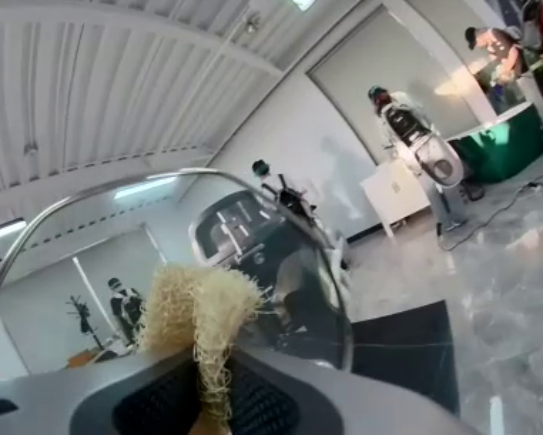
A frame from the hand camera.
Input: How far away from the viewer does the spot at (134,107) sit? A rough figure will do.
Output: roughly 2.0m
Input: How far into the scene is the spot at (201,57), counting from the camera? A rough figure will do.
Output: roughly 2.1m
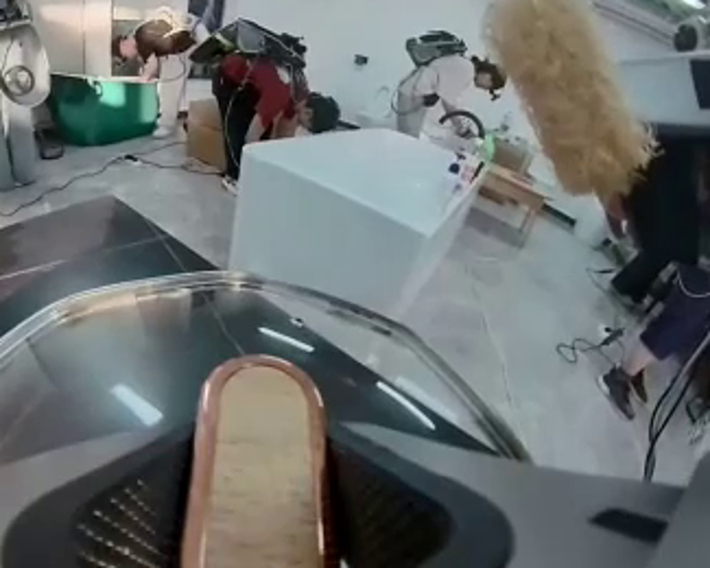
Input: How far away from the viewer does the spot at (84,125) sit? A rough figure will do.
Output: roughly 1.8m
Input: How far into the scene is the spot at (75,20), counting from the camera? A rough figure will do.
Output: roughly 1.7m
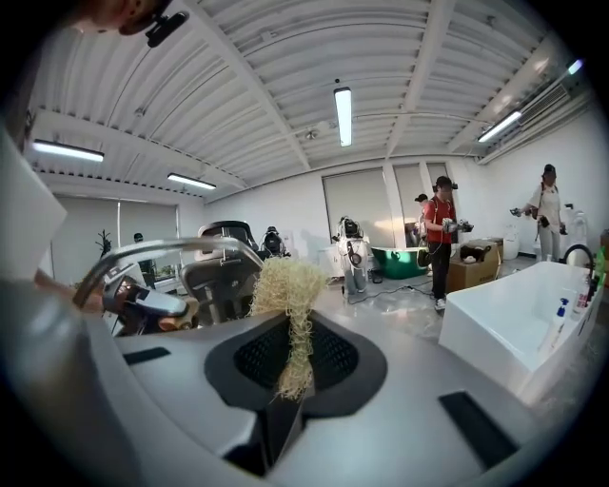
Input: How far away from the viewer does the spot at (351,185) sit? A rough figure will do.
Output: roughly 3.4m
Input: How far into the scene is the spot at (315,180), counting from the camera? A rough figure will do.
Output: roughly 3.5m
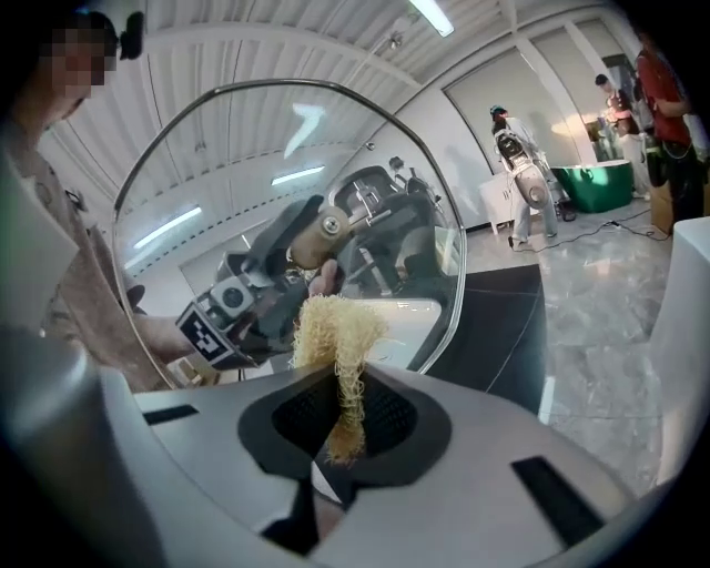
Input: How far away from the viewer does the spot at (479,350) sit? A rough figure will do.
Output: roughly 0.2m
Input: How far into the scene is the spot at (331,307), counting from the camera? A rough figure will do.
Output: roughly 0.1m
